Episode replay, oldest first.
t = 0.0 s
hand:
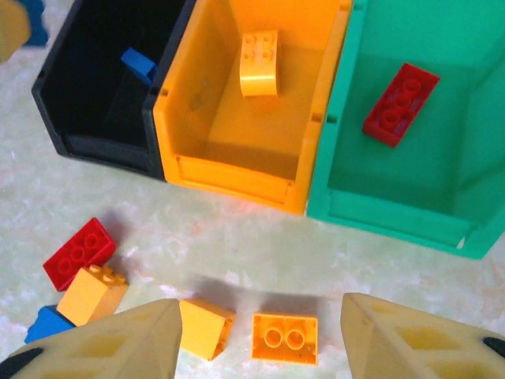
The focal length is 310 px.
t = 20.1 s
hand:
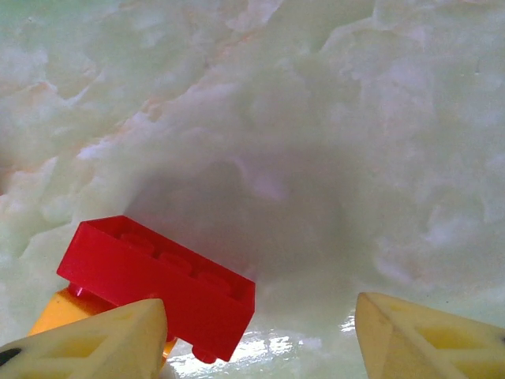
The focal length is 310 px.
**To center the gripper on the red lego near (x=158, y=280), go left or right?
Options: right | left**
left

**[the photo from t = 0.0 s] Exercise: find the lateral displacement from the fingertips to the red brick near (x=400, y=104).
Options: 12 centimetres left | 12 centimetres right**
12 centimetres right

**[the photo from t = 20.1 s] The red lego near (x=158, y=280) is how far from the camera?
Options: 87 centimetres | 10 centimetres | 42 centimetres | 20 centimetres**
10 centimetres

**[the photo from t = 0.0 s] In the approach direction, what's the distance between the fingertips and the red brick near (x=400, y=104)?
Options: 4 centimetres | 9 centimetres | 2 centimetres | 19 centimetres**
19 centimetres

